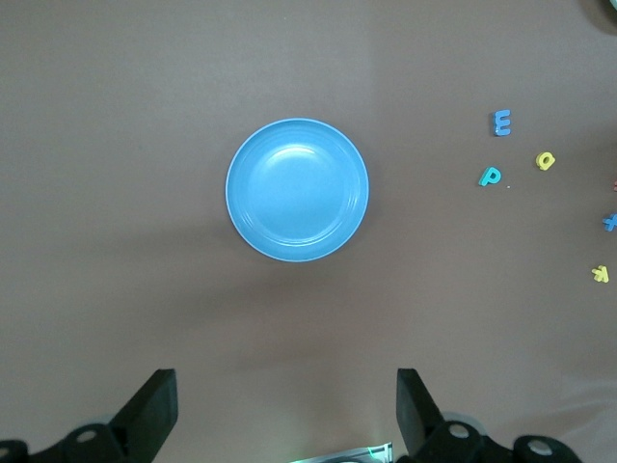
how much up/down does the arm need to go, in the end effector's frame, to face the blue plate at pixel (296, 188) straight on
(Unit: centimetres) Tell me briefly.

9.6cm up in the wrist view.

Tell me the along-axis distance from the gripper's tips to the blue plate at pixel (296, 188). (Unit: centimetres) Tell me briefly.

I'd say 37.7cm.

